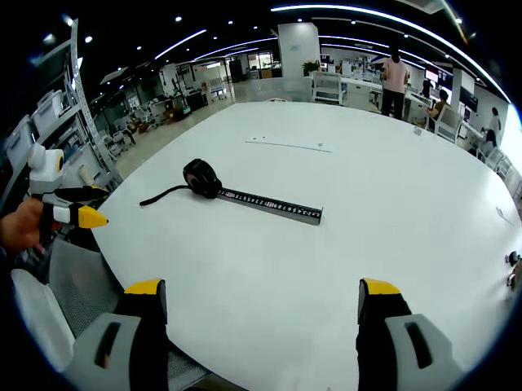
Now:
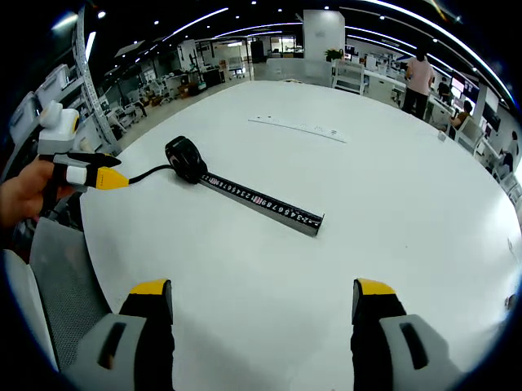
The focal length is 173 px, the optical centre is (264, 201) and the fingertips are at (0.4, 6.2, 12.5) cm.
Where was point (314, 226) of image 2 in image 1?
[317, 217]
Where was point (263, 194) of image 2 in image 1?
[273, 199]
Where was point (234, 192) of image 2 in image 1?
[249, 201]
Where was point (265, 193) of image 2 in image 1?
[275, 198]
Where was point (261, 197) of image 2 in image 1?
[272, 202]
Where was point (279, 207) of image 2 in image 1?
[287, 207]
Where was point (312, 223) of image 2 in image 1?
[315, 215]
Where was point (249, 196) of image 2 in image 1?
[262, 203]
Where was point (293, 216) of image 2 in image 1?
[299, 212]
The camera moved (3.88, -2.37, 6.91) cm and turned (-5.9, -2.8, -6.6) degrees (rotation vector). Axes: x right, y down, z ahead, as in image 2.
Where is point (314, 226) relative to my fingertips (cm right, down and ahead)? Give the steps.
Same point in image 1: (317, 217)
Lens distortion: small
With the camera's turn undone = (317, 217) rotated by (5.9, 2.8, 6.6) degrees = (325, 206)
Disparity in y = 206 - 226 = -20 px
Pixels from centre = 206 - 201 = 5 px
Depth = (focal length * move down - pixels from centre * move ahead) / disparity = (173 * (-2.37) - 5 * 6.91) / (-20) = (-410.01 - 34.55) / (-20) = -444.56 / (-20) = 22.2 cm
Right of the camera: about 6.8 cm
Down from the camera: about 3.4 cm
From the fingertips = (right, down, depth) - fingertips = (6.8, 3.4, 22.2) - (0.4, 6.2, 12.5) = (6.4, -2.8, 9.7) cm
Is that point where the fingertips would close? no
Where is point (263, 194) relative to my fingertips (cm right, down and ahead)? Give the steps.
Same point in image 1: (273, 199)
Lens distortion: small
With the camera's turn undone = (273, 199) rotated by (5.9, 2.8, 6.6) degrees = (283, 183)
Disparity in x = 283 - 263 = 20 px
Pixels from centre = 283 - 264 = 19 px
Depth = (focal length * move right - pixels from centre * move ahead) / disparity = (173 * 3.88 - 19 * 6.91) / 20 = (671.24 - 131.29) / 20 = 539.95 / 20 = 27.0 cm
Right of the camera = (x - centre x) * depth / focal length = (263 - 264) * 27.0 / 173 = -0.2 cm
Down from the camera = (y - centre y) * depth / focal length = (194 - 201) * 27.0 / 173 = -1.1 cm
From the fingertips = (right, down, depth) - fingertips = (-0.2, -1.1, 27.0) - (0.4, 6.2, 12.5) = (-0.6, -7.3, 14.5) cm
Is that point where the fingertips would close? no
